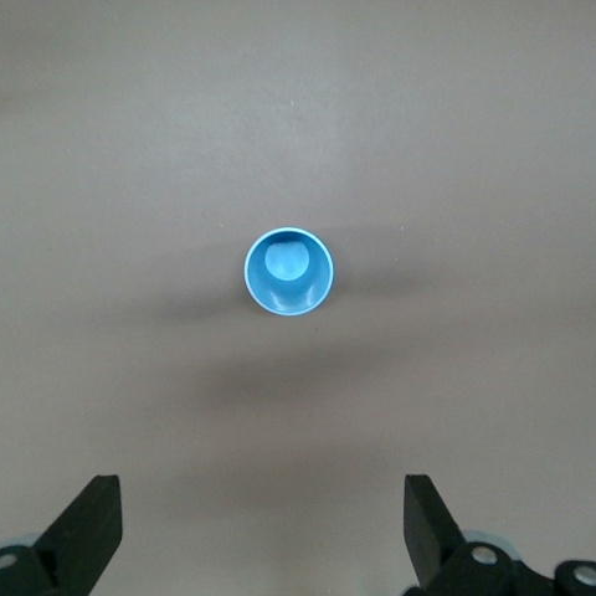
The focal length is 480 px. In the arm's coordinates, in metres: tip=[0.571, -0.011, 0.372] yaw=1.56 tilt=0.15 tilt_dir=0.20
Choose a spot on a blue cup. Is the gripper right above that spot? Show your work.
Blue cup: at (288, 270)
Spot straight below the gripper: (274, 284)
Gap right in the image ≈ 0.016 m
Gap up in the image ≈ 0.012 m
Image right, in the arm's axes = (cos(yaw), sin(yaw)) = (cos(1.56), sin(1.56)) = (0.011, 1.000)
Image up, in the arm's axes = (-sin(yaw), cos(yaw)) = (-1.000, 0.011)
Move = gap right × image right + gap up × image up = 0.016 × (0.011, 1.000) + 0.012 × (-1.000, 0.011) = (-0.012, 0.016) m
Goal = tip + move = (0.571, -0.011) + (-0.012, 0.016) = (0.559, 0.005) m
Distance to move = √((-0.012)² + 0.016²) = 0.02000 m
Lined up (within 0.02 m)? 0.02000 ≥ 0.02, so no
